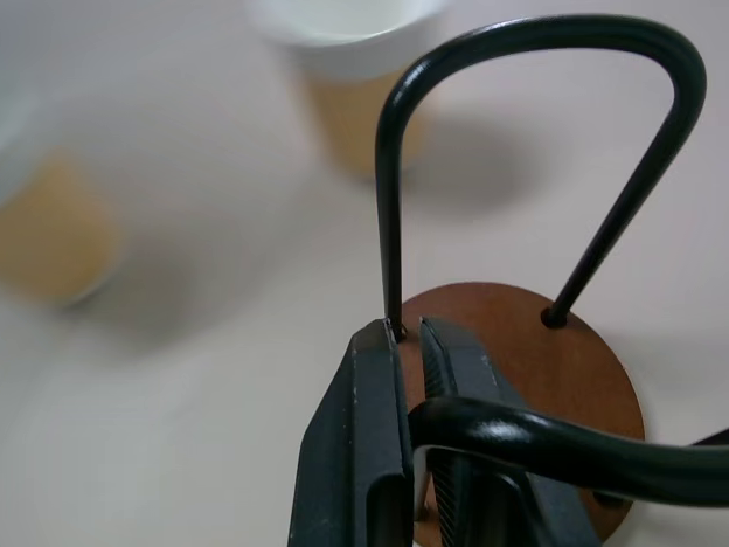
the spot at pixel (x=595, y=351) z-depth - 16.5 cm
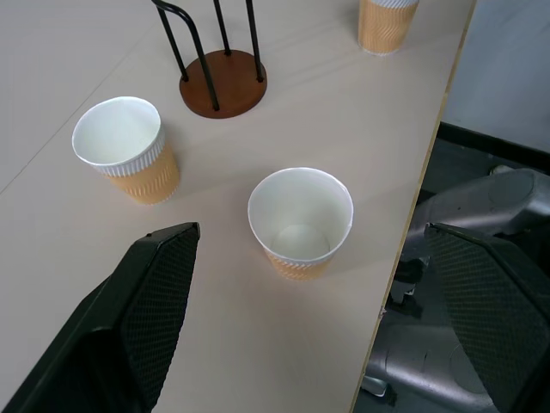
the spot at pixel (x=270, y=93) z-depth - 39.9 cm
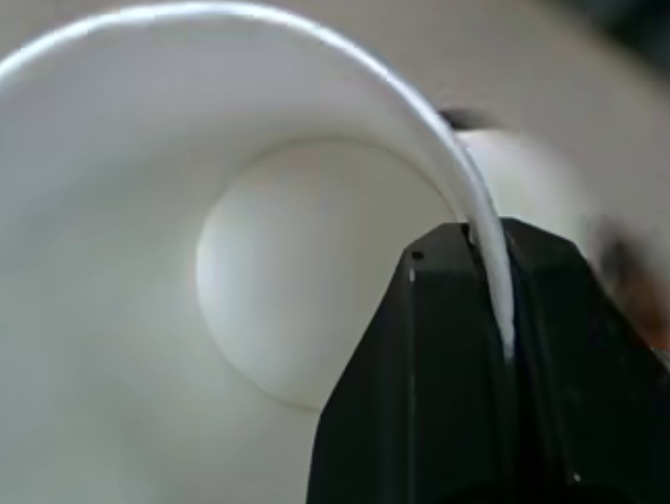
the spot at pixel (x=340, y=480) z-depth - 6.3 cm
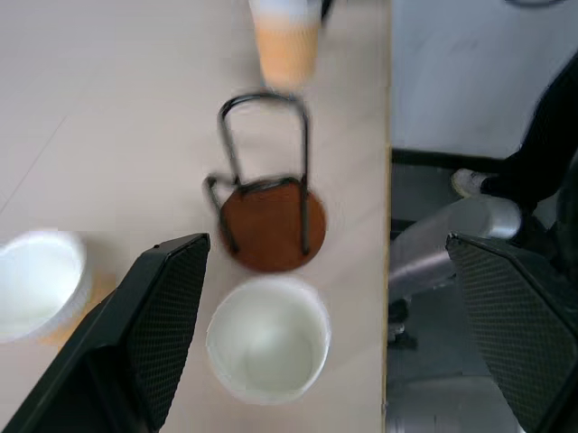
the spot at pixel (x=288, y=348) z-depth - 29.2 cm
